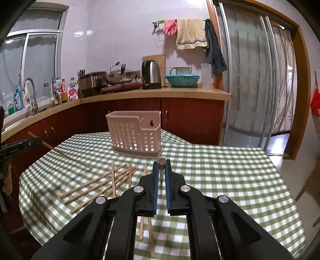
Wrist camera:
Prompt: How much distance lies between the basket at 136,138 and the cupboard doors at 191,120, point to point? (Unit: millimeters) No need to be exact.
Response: 426 millimetres

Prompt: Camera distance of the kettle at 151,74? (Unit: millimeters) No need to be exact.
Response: 807 millimetres

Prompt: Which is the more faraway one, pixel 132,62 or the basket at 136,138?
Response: Pixel 132,62

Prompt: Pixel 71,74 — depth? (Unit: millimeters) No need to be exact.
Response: 1151 millimetres

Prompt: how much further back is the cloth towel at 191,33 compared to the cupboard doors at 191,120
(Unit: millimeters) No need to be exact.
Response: 122 millimetres

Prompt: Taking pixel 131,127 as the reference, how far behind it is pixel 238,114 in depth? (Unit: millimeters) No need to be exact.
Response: 959 millimetres

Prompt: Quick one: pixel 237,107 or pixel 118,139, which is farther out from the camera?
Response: Pixel 237,107

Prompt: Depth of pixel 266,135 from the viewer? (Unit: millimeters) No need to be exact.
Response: 1176 millimetres

